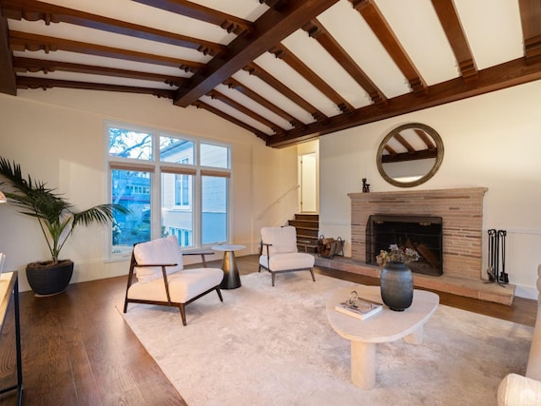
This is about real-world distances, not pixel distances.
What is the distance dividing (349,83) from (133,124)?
157 inches

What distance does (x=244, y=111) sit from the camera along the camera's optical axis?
5882mm

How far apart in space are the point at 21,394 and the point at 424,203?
5067mm

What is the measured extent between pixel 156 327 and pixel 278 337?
128 cm

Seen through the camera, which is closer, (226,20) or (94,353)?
(94,353)

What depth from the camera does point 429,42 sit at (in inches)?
130

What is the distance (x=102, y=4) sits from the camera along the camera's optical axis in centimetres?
282

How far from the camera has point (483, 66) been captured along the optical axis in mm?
3455

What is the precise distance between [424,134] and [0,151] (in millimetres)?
6507

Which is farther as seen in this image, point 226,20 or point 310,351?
point 226,20

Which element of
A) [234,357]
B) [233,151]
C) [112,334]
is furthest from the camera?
[233,151]

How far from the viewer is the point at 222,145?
6.43m

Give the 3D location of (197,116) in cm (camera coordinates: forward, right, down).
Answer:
(597, -160, -191)

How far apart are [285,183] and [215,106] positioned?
2759 millimetres

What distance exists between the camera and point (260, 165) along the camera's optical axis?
7017 millimetres

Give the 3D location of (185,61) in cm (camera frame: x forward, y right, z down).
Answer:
(415, -129, -217)

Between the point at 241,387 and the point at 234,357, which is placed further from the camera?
the point at 234,357

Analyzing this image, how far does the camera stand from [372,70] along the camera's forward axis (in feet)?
13.0

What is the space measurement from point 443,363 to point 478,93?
372cm

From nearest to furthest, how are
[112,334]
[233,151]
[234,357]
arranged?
[234,357] < [112,334] < [233,151]

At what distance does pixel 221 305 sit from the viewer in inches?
133

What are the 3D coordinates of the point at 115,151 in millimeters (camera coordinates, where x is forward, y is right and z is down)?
(4989, -2811, -934)

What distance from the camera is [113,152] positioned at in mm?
4966
